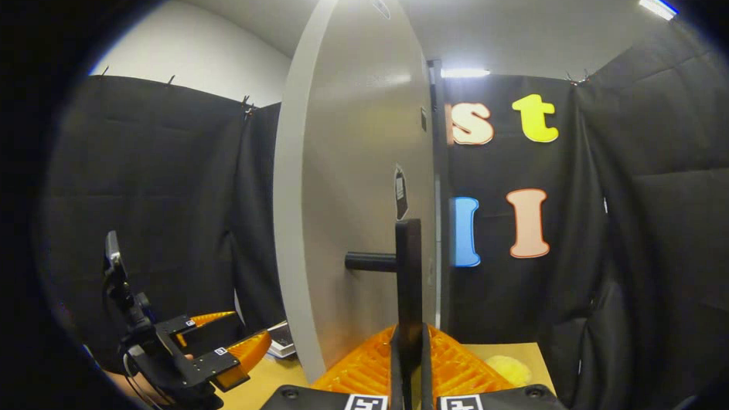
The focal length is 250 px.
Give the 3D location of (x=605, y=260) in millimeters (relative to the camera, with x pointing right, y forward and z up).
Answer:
(859, 551, -216)

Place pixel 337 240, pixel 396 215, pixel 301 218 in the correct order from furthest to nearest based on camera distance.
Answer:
1. pixel 396 215
2. pixel 337 240
3. pixel 301 218

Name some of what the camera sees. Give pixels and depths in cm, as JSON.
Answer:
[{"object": "cabinet door", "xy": [355, 193], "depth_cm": 13.5}, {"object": "bench", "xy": [264, 387], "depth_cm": 45.2}]

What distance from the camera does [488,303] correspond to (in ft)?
2.555

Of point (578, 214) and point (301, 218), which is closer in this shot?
point (301, 218)

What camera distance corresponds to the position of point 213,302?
41.80 inches

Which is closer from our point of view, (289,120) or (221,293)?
(289,120)

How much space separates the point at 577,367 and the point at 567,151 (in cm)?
106.2

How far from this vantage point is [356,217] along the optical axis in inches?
5.30

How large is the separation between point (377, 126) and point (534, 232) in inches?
33.74

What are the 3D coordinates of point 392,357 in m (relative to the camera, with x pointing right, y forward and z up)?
(0.009, 0.094, -0.079)

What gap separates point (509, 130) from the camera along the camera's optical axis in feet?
2.699

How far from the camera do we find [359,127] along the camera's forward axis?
0.142 metres

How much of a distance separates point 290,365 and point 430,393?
0.750 m

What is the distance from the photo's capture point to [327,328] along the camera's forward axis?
3.86 inches

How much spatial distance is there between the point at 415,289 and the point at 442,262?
11.38 inches

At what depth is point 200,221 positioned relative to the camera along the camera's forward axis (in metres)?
1.181

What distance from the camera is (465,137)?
886 millimetres
